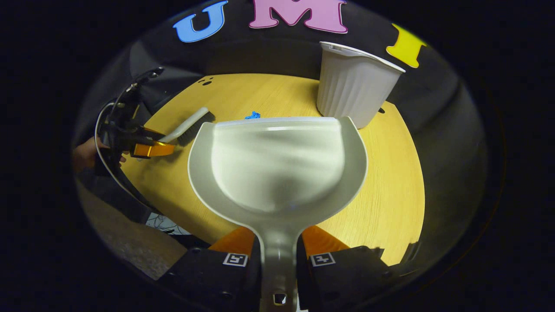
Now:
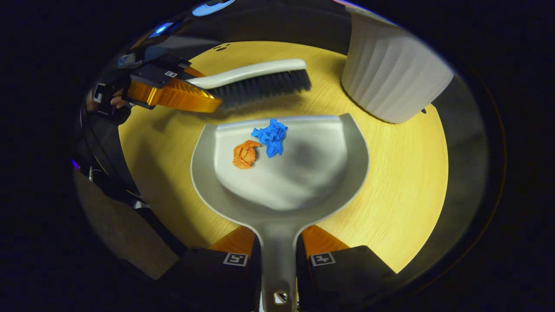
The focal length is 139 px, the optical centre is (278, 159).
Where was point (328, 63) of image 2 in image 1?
[303, 93]
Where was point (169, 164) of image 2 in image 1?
hidden
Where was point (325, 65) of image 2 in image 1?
[301, 95]
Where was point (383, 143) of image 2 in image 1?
hidden
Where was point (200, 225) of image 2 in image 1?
hidden
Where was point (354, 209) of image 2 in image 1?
hidden
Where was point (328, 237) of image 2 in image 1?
on the gripper
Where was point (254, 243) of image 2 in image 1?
on the gripper
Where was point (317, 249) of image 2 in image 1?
on the gripper
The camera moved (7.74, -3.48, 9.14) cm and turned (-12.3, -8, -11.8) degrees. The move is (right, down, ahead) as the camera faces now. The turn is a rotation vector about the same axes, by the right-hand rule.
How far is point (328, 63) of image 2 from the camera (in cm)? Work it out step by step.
Same point in image 1: (303, 93)
Lens distortion: too large to triangulate
Depth ≈ 28.6 cm
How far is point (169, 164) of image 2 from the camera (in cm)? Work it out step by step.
Same point in image 1: hidden, so can't triangulate
Depth ≈ 21.2 cm
